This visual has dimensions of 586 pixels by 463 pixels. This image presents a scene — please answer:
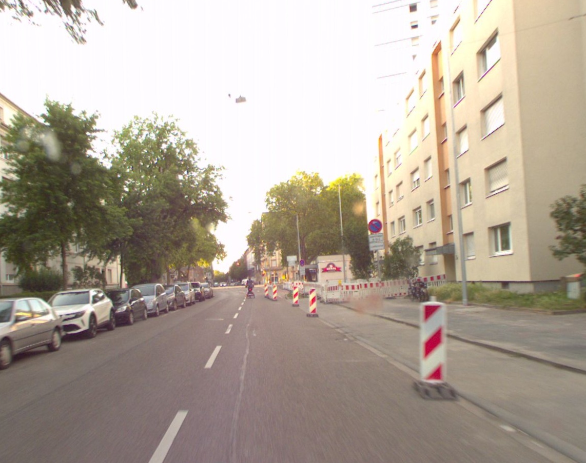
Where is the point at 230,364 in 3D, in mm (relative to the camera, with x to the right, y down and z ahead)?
(-1184, 2395, 8808)

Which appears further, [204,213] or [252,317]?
[204,213]

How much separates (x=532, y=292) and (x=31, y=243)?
2209 cm

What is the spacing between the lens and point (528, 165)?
21.0m

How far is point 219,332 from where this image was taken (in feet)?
47.6

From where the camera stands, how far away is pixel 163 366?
28.3ft

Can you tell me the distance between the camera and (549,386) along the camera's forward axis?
6537mm

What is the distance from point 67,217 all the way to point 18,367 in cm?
1478

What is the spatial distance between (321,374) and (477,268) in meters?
20.3

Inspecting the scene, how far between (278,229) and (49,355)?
6517 centimetres

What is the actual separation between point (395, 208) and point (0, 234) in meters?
31.4

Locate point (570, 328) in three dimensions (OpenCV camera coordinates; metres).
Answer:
(6.08, 2.17, 11.58)

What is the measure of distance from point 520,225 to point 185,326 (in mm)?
14221

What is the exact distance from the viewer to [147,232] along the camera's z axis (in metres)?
34.1

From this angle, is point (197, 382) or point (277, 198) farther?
point (277, 198)

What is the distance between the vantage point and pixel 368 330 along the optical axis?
14.4 m

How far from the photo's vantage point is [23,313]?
10767 mm

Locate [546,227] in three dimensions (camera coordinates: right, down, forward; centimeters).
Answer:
(982, -8, 2078)

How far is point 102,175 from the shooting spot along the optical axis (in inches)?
860

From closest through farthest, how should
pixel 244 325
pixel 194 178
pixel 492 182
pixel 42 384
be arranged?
pixel 42 384 → pixel 244 325 → pixel 492 182 → pixel 194 178

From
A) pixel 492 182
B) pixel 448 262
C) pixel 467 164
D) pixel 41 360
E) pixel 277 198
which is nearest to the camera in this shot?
pixel 41 360

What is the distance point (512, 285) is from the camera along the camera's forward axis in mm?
22655
